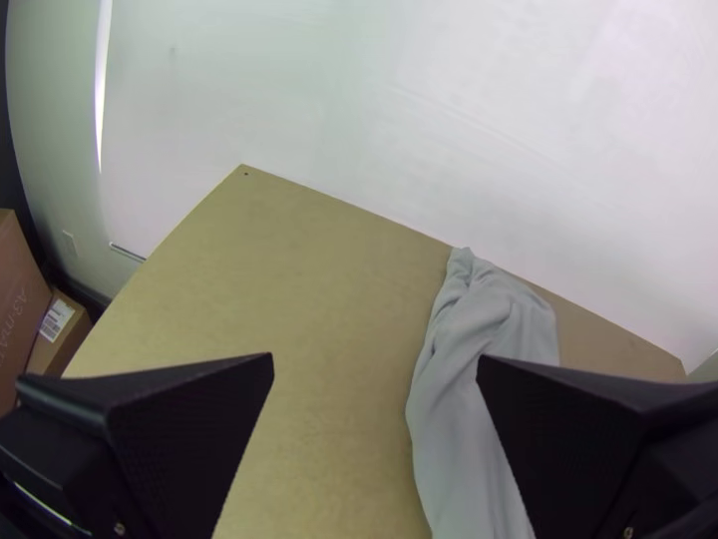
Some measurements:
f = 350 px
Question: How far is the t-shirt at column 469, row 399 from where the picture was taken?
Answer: 0.366 m

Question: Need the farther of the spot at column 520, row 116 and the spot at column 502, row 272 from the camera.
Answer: The spot at column 502, row 272

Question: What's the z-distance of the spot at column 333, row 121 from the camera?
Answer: 0.506 m

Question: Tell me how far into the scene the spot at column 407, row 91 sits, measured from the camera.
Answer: 0.455 m

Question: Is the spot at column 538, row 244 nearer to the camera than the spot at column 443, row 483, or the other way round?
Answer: The spot at column 443, row 483

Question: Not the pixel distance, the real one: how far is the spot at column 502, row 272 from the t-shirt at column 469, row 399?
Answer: 0.282 m

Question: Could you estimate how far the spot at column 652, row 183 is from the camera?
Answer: 0.435 m

